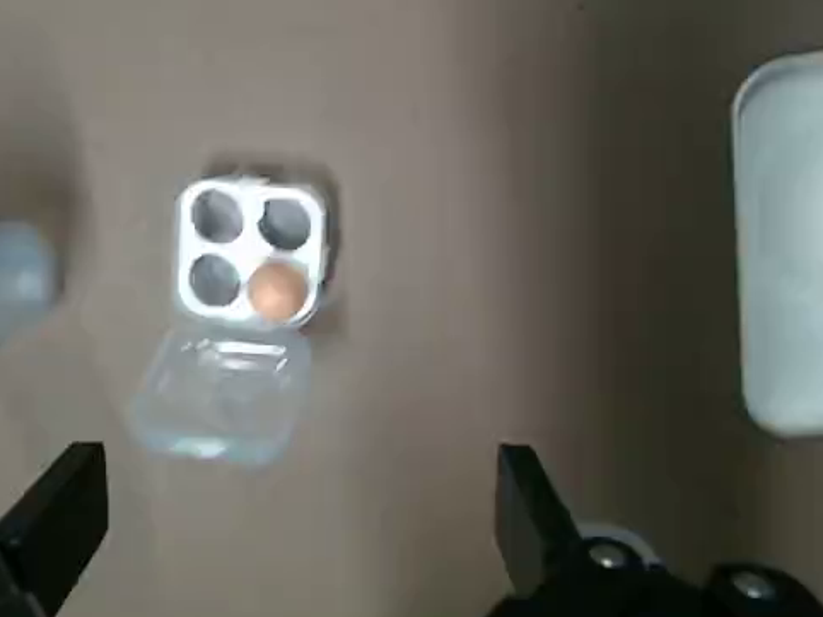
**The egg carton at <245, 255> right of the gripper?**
No

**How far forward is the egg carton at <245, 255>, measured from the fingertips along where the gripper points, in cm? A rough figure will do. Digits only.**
32

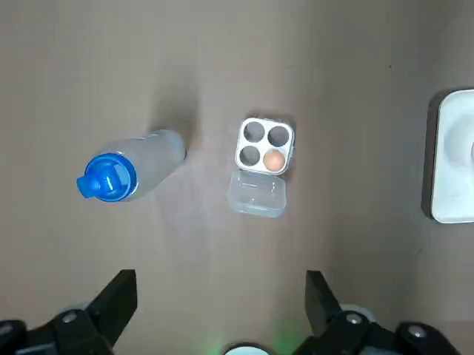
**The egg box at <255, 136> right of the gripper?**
Yes

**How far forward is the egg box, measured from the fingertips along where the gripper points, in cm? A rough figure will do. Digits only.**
43

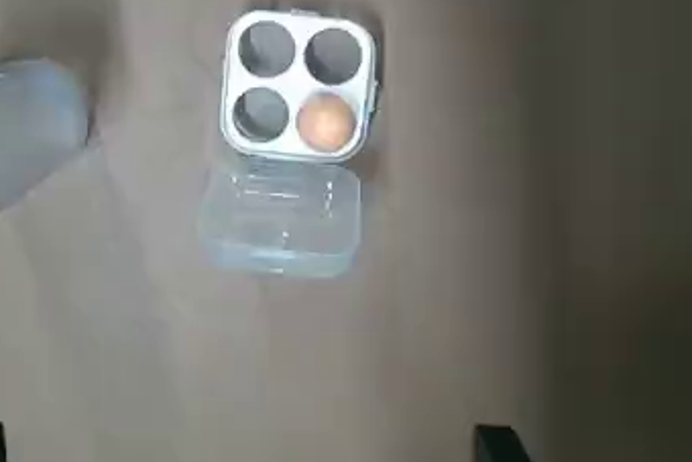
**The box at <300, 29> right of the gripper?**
Yes

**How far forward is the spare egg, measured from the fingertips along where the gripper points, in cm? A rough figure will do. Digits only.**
40

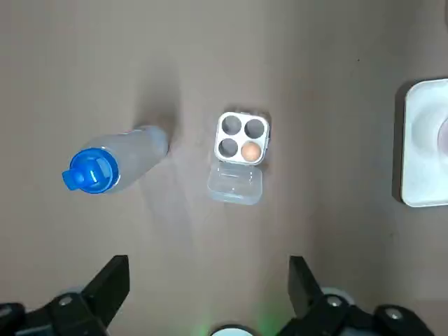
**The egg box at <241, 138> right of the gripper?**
Yes

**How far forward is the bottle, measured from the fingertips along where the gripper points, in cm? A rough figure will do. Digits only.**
22

